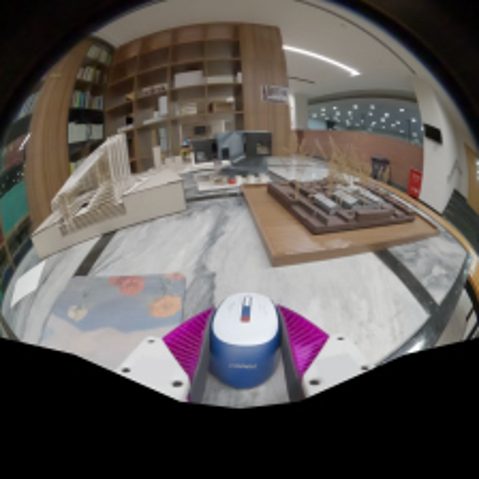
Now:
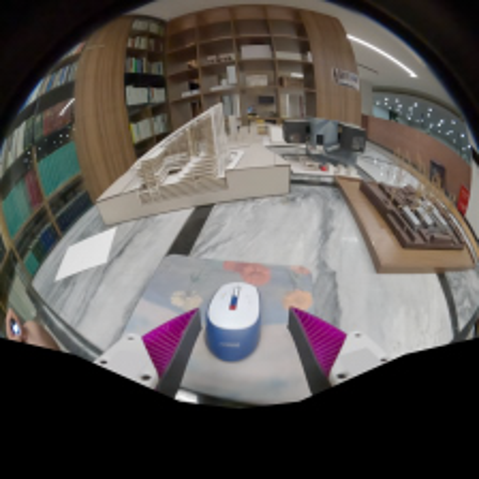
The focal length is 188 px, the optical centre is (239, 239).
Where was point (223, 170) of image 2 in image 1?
[120, 195]
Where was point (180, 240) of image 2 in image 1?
[85, 264]
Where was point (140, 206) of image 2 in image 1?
[61, 238]
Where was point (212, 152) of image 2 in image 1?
[110, 180]
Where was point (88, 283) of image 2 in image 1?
[26, 306]
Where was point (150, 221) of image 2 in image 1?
[68, 251]
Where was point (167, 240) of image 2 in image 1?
[75, 265]
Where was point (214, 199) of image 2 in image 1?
[117, 225]
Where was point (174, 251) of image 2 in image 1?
[78, 273]
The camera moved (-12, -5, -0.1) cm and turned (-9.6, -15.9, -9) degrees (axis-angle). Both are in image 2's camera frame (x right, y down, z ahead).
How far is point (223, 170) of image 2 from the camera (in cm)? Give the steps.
In image 1: (120, 195)
Lens distortion: too large to triangulate
Depth by eye ≈ 44.4 cm
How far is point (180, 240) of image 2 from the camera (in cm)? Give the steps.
In image 1: (85, 264)
Lens distortion: too large to triangulate
Depth by eye ≈ 37.0 cm
